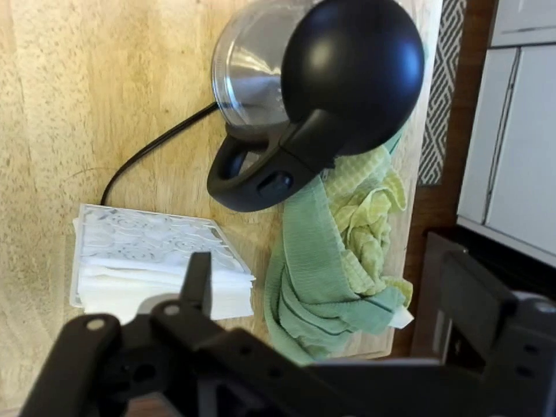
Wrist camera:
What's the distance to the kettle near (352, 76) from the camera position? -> ~12.0 in.
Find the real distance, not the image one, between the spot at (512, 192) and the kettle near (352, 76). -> ~57.2 in.
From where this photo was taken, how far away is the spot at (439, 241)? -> ~69.4 in.
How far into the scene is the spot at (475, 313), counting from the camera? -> ~5.5 in.
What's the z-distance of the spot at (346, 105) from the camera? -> ~12.3 in.
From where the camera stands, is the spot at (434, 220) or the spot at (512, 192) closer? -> The spot at (512, 192).
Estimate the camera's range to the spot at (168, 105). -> ~18.2 in.
